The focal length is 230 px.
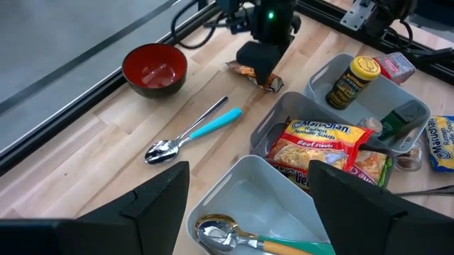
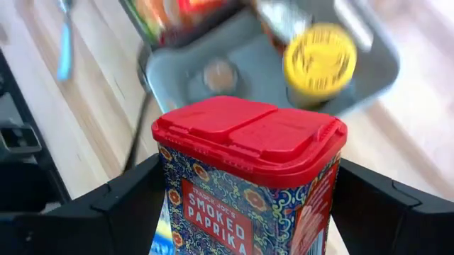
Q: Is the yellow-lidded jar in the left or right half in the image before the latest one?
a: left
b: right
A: b: right
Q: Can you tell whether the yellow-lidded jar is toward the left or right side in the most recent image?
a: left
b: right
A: b: right
